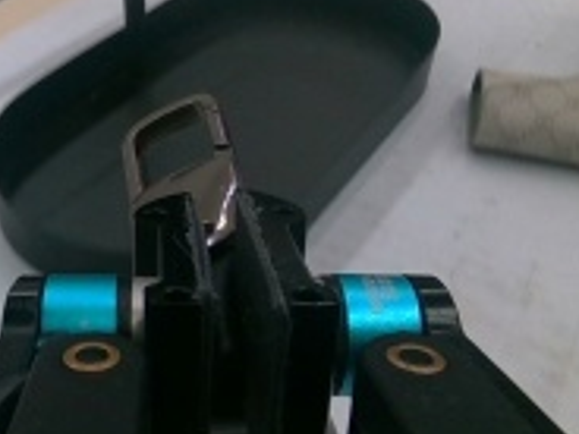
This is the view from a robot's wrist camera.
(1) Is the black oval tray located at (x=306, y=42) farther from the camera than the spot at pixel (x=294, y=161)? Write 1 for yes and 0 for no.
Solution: 1
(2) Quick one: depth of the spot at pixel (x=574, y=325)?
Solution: 29.8 centimeters
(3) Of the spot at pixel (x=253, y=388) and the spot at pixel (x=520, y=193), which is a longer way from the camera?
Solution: the spot at pixel (x=520, y=193)
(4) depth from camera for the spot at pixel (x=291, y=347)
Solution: 8.3 centimeters
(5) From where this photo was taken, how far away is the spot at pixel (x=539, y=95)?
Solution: 37.0 centimeters
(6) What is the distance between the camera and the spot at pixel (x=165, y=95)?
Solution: 40.0 centimeters
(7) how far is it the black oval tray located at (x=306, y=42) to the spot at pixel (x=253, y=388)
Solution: 40.1 centimeters
